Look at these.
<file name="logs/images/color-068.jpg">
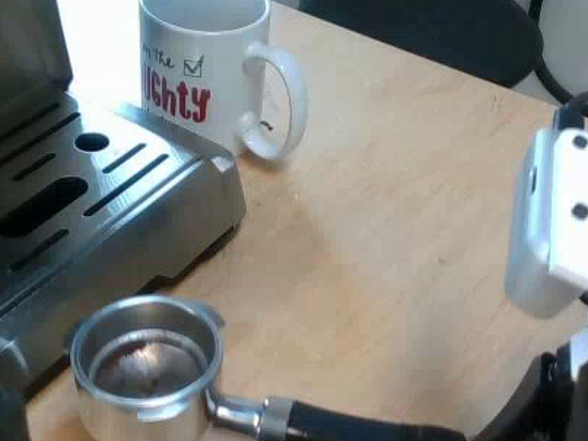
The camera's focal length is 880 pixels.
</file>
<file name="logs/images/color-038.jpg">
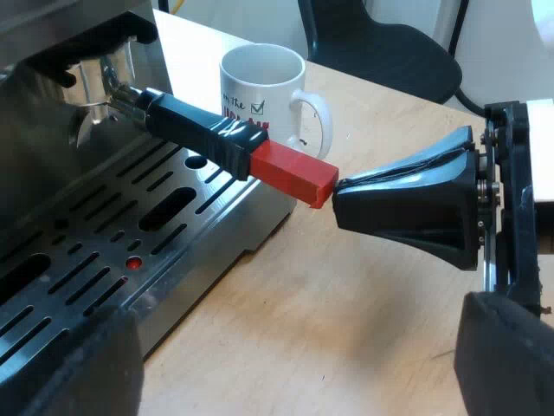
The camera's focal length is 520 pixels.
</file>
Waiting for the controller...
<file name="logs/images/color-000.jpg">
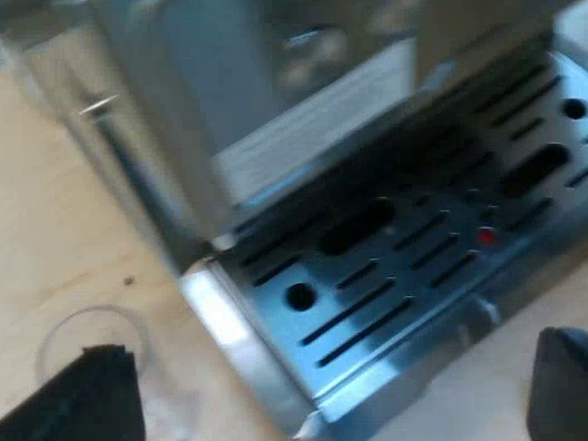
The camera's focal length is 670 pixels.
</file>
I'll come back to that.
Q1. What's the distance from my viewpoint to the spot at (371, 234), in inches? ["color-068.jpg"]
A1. 21.2 inches

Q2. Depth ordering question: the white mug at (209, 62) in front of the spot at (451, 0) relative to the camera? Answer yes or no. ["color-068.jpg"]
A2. yes

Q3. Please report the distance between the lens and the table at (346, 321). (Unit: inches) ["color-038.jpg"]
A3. 15.8 inches

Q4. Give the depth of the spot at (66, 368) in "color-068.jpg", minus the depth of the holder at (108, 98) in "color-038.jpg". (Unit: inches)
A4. 4.5 inches

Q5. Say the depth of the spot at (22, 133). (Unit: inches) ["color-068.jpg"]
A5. 19.1 inches

